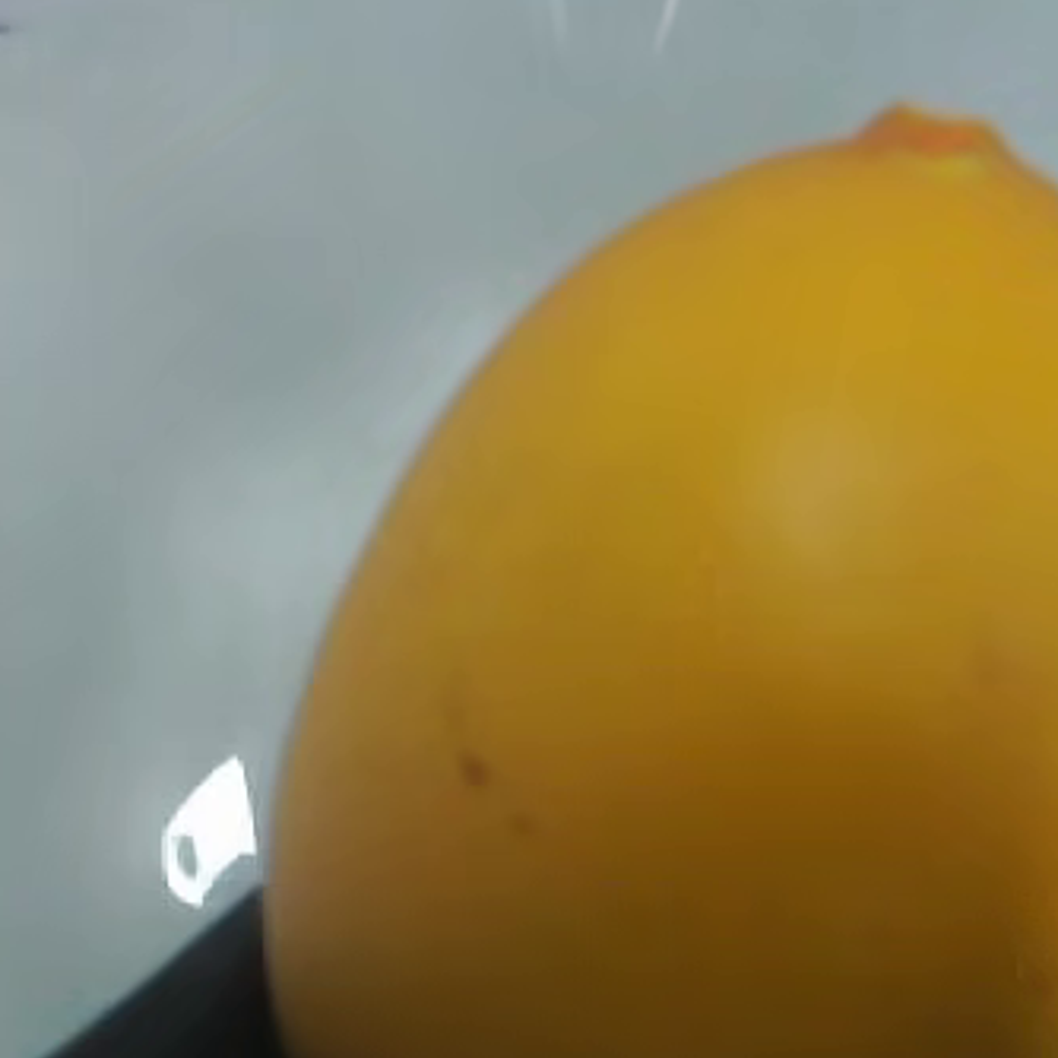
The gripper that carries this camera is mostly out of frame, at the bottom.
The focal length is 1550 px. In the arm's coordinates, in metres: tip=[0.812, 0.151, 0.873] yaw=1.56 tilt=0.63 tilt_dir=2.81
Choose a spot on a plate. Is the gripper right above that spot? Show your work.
Plate: pixel (90, 346)
Spot straight below the gripper: (755, 1036)
Error right in the picture ≈ -0.063 m
Error up in the picture ≈ 0.071 m
Picture right, in the arm's axes = (cos(yaw), sin(yaw)) = (cos(1.56), sin(1.56)) = (0.011, 1.000)
Picture up, in the arm's axes = (-sin(yaw), cos(yaw)) = (-1.000, 0.011)
Move = error right · picture right + error up · picture up = -0.063 · (0.011, 1.000) + 0.071 · (-1.000, 0.011) = (-0.072, -0.062) m
New position = tip + move = (0.812, 0.151) + (-0.072, -0.062) = (0.740, 0.089) m
Distance to move = √((-0.072)² + (-0.062)²) = 0.095 m
Lined up (within 0.02 m)? 0.095 ≥ 0.02, so no
